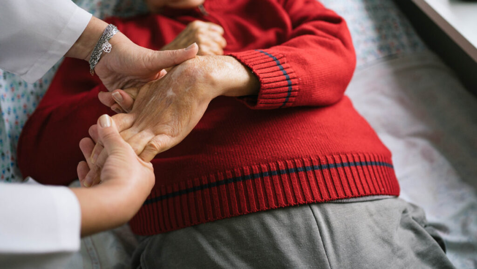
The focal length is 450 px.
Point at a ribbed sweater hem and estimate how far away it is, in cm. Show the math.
Location: (265, 190)
Opposite edges: (130, 222), (393, 169)
Size in the image = √((393 − 130)² + (222 − 169)²) = 268 px
True size ≈ 33.6 cm
Depth = focal length × true size ÷ size in the image = 450 × 33.6 ÷ 268 = 56.4 cm
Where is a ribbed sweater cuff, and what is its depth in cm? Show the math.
Location: (270, 79)
Opposite edges: (252, 50), (286, 106)
Size in the image = √((286 − 252)² + (106 − 50)²) = 66 px
True size ≈ 8.3 cm
Depth = focal length × true size ÷ size in the image = 450 × 8.3 ÷ 66 = 56.6 cm
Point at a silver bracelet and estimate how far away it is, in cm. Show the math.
Location: (102, 46)
Opposite edges: (90, 72), (113, 25)
Size in the image = √((113 − 90)² + (72 − 25)²) = 52 px
True size ≈ 6.9 cm
Depth = focal length × true size ÷ size in the image = 450 × 6.9 ÷ 52 = 59.7 cm
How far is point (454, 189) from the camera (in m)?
0.729
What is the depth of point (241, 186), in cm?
55.4
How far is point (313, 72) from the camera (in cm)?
59.6
